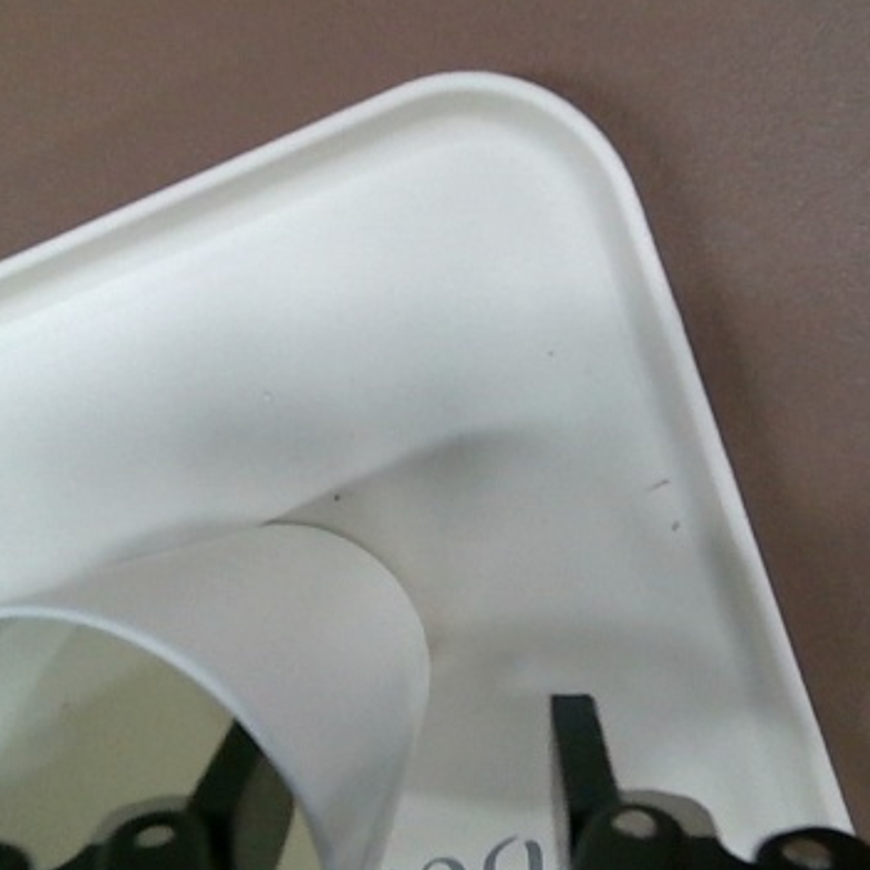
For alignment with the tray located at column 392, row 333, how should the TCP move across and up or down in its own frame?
Left 0.6 cm, up 6.8 cm
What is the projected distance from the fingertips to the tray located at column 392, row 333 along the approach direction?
Roughly 3.5 cm
